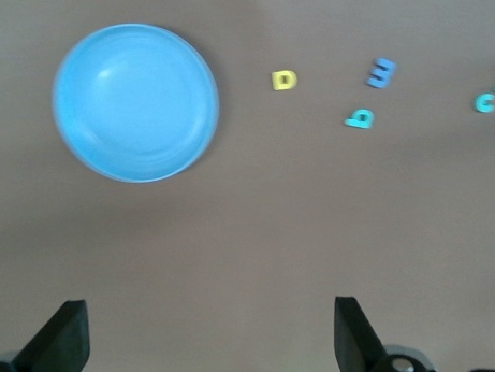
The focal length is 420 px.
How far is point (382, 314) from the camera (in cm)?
63.6
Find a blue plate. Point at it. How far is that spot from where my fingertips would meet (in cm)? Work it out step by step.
Where the fingertips would meet: pixel (213, 306), depth ≈ 16.4 cm
Blue plate: pixel (136, 101), depth ≈ 53.3 cm
Ahead = object depth - fingertip depth = 53.3 - 16.4 = 36.9 cm
Right of the fingertips ≈ -12.1 cm
Down from the fingertips ≈ -12.3 cm
Straight-line distance = √(ahead² + right² + down²) = √(36.9² + (-12.1)² + (-12.3)²) = 40.7 cm
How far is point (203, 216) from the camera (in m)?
0.582
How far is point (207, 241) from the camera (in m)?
0.592
